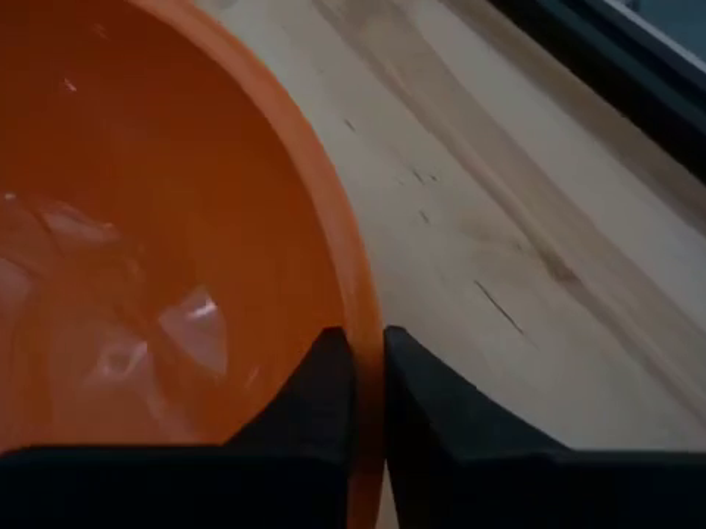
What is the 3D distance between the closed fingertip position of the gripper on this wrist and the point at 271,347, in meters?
0.031

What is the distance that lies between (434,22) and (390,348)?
0.647 feet

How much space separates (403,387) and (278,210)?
0.206 ft

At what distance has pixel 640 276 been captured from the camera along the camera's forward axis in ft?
0.593

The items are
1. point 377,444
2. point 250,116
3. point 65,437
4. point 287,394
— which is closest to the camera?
point 287,394

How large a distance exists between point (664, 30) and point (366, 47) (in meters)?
0.124

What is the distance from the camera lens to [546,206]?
19.5 centimetres

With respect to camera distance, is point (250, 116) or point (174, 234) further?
point (174, 234)

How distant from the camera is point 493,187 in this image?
0.662 feet

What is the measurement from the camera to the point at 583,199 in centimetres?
19.4

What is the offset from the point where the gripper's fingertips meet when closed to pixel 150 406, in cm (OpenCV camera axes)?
(-6.3, 2.4, 3.0)

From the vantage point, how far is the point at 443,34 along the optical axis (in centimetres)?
23.1

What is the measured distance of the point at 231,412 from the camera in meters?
0.134

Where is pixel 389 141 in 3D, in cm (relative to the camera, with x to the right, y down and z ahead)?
(1.6, -5.6, 21.7)

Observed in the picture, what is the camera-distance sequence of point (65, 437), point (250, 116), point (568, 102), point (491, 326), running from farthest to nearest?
point (568, 102) → point (491, 326) → point (65, 437) → point (250, 116)

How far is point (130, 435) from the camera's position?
13.8 cm

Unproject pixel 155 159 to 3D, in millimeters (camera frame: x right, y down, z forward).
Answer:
(-60, -32, 138)

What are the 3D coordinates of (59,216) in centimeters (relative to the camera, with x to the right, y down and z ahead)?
(-9.7, -1.6, 14.8)

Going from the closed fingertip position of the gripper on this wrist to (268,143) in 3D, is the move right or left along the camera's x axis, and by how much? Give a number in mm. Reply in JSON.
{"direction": "left", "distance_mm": 22}

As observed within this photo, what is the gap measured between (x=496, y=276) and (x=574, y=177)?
5.2 centimetres

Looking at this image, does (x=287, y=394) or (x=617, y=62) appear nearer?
(x=287, y=394)

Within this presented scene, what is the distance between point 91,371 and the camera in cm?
14.3

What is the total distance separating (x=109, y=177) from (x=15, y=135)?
1.28 inches

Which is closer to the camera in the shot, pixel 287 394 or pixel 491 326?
pixel 287 394

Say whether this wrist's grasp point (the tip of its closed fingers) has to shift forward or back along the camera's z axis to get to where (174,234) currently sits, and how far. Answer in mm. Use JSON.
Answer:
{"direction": "forward", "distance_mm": 34}

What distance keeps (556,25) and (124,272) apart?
0.203 m

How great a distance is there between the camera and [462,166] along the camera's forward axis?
0.207 m
